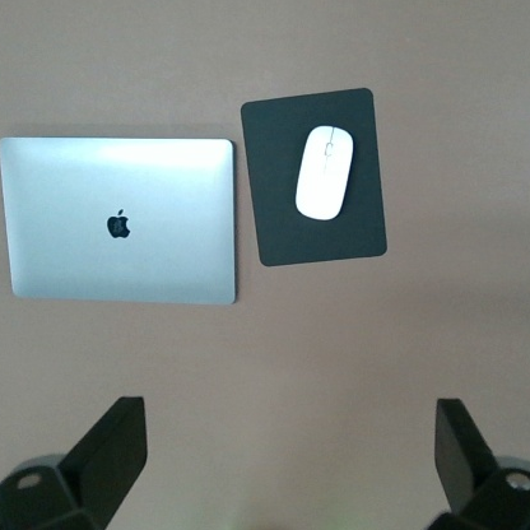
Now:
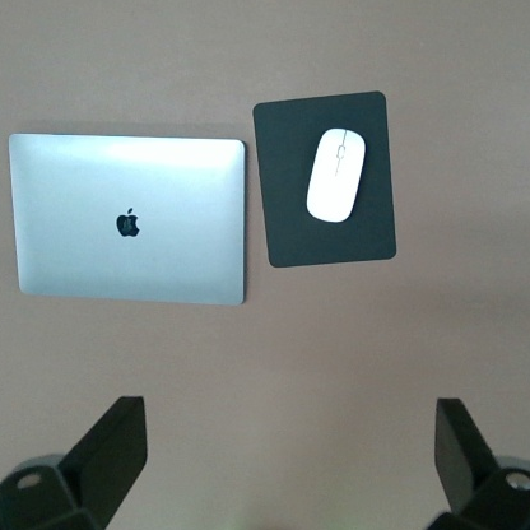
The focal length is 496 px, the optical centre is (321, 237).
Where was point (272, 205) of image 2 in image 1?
[261, 204]
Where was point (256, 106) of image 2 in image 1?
[244, 105]
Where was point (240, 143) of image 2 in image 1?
[228, 142]
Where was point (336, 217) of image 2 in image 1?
[326, 215]
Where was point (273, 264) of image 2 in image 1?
[264, 263]
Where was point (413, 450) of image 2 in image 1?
[408, 447]
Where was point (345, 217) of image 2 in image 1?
[335, 214]
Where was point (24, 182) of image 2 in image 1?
[15, 186]
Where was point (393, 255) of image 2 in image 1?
[383, 252]
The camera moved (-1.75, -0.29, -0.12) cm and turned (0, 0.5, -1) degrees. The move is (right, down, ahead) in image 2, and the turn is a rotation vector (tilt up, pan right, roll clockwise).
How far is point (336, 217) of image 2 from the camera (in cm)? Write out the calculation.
Same point in image 1: (326, 215)
Lens distortion: small
Without the rotation = (326, 215) rotated by (0, -0.5, 1) degrees = (322, 215)
Disparity in x = 322 − 336 = -14 px
Pixels from centre = 322 − 321 = 1 px
Depth = (focal length × move right − pixels from centre × move ahead) ÷ disparity = (496 × (-1.75) − 1 × (-0.12)) ÷ (-14) = (-868 − (-0.12)) ÷ (-14) = -867.88 ÷ (-14) = 62.0 cm
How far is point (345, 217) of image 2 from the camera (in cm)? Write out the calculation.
Same point in image 1: (335, 214)
Lens distortion: small
Without the rotation = (335, 214) rotated by (0, -0.5, 1) degrees = (331, 214)
Disparity in x = 331 − 345 = -14 px
Pixels from centre = 331 − 321 = 10 px
Depth = (focal length × move right − pixels from centre × move ahead) ÷ disparity = (496 × (-1.75) − 10 × (-0.12)) ÷ (-14) = (-868 − (-1.2)) ÷ (-14) = -866.8 ÷ (-14) = 61.9 cm
